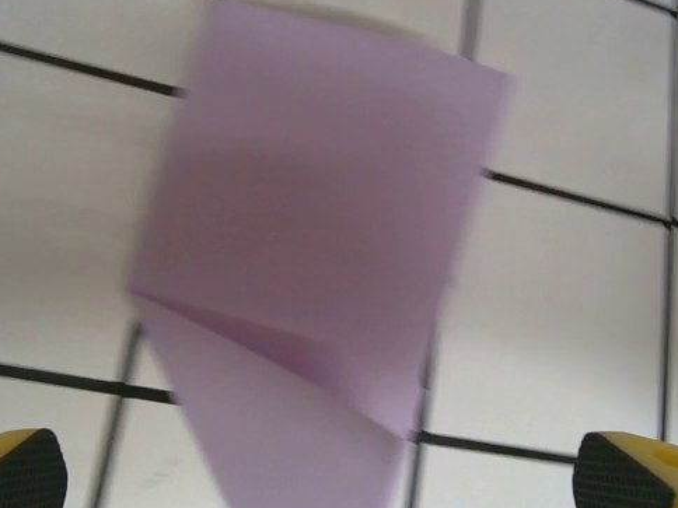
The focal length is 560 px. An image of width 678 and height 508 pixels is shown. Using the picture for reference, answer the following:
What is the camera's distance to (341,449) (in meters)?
0.183

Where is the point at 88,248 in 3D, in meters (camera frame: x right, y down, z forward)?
(-0.079, -0.002, 0.171)

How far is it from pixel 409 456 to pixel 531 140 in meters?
0.130

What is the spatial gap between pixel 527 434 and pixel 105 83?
0.192 metres

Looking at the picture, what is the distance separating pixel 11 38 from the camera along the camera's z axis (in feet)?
0.576

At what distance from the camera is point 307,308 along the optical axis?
18.8 cm

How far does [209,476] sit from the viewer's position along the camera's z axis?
0.170 meters

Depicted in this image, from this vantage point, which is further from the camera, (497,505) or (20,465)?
(497,505)

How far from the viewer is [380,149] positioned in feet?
0.673

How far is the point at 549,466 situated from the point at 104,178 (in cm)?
18.5

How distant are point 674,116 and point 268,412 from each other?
21.3cm

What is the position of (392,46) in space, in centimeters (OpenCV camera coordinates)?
(2.1, -8.0, 21.4)

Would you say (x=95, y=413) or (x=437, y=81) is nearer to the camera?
(x=95, y=413)

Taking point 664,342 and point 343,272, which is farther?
point 664,342

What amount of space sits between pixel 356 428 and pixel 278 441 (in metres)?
0.027

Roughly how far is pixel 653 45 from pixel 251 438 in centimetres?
23.7

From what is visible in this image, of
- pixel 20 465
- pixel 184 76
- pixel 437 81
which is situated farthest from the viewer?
pixel 437 81

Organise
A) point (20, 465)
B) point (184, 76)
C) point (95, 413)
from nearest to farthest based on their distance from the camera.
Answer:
point (20, 465) → point (95, 413) → point (184, 76)

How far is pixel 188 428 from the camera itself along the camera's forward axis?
0.171 metres

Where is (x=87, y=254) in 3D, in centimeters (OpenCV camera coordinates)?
(-7.9, 0.0, 17.1)

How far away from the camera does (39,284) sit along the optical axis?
16.6 cm

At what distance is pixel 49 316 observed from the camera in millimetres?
165

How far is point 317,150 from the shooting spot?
7.80 inches
